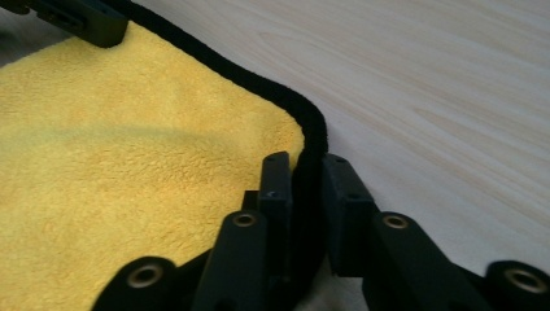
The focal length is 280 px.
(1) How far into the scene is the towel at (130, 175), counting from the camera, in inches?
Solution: 3.9
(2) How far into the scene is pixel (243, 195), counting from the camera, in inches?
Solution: 3.7
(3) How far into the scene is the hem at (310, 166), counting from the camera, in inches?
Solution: 3.8
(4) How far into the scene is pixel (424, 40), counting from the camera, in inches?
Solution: 6.1
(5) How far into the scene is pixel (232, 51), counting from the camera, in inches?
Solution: 6.6
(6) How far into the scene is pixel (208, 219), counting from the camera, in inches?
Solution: 3.5
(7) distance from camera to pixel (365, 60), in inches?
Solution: 6.0
